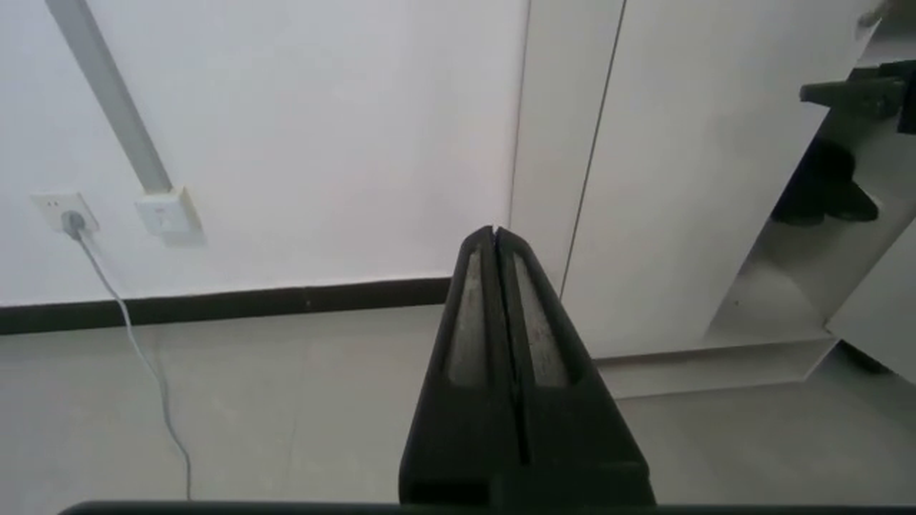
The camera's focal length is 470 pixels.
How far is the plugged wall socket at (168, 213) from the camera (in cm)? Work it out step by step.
Physical size: about 8.1 cm
Endpoints: (142, 219), (192, 208)
Size in pixels = sqrt((192 - 142)^2 + (219 - 208)^2) = 51 px
Distance = focal length * physical size / size in pixels = 470 * 8.1 / 51 = 74.6 cm
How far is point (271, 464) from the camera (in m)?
0.762
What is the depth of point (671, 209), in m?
0.561
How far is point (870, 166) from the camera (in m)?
0.718
